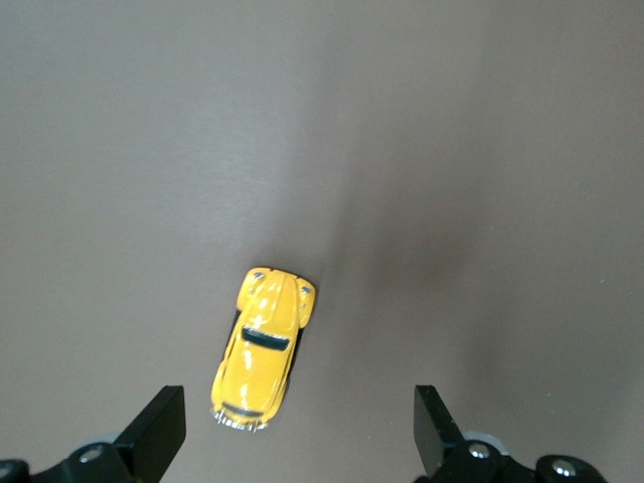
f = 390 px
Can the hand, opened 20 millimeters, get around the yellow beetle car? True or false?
False
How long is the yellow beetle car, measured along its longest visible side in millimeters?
About 104 millimeters
